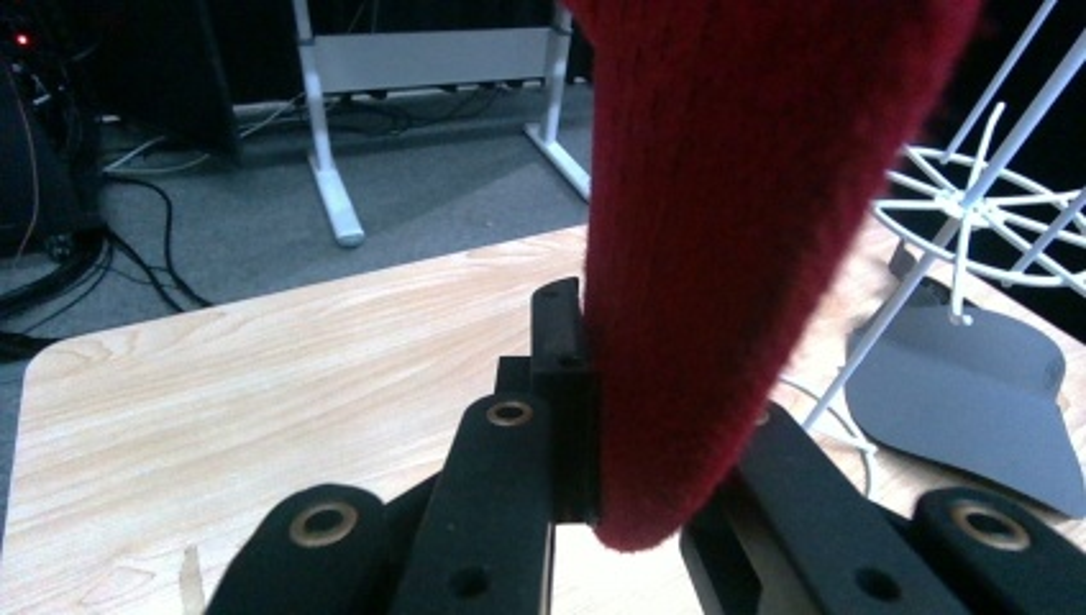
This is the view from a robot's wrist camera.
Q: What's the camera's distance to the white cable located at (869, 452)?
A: 0.384m
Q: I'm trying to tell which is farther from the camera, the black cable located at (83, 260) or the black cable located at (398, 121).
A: the black cable located at (398, 121)
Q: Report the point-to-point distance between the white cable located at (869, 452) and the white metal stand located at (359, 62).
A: 1.560m
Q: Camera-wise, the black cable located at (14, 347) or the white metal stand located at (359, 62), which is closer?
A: the black cable
